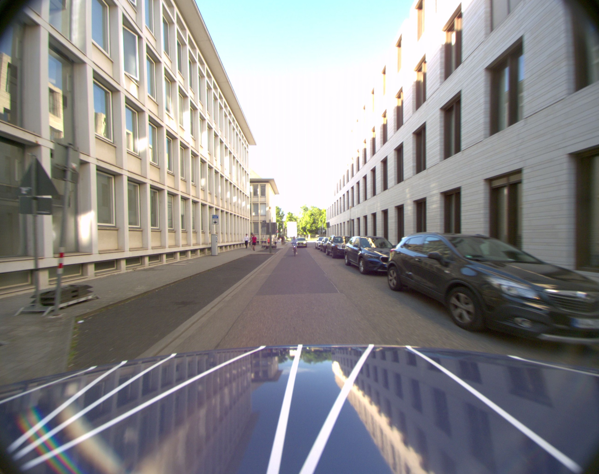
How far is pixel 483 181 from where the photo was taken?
7838 mm

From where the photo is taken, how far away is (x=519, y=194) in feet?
23.1

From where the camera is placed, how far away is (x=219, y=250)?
18815 millimetres

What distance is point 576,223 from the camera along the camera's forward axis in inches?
213

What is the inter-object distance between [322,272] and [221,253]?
40.4ft

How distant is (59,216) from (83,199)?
4.07 meters

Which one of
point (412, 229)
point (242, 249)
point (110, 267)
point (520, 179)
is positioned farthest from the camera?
point (242, 249)

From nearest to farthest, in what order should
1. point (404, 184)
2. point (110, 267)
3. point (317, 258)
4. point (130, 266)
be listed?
point (110, 267) < point (130, 266) < point (404, 184) < point (317, 258)

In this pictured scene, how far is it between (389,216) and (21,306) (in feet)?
57.5

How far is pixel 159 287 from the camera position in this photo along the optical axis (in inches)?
270

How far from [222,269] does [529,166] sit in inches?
497

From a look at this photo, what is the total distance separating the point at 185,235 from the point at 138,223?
12.6ft

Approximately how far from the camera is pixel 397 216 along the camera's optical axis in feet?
49.2

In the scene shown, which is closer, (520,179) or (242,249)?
(520,179)

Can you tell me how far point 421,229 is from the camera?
12.5 metres

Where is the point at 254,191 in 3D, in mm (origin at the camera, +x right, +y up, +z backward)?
(-9073, 9377, -41562)

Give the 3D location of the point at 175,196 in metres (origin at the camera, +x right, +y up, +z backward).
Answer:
(-7.16, 2.43, -12.04)

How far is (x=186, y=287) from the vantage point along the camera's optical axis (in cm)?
734

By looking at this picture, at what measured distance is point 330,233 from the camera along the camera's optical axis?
43.8m

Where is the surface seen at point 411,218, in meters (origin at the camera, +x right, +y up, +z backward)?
(6.74, 1.28, -12.75)

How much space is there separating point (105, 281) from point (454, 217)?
1477cm

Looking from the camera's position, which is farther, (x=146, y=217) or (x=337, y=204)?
(x=337, y=204)
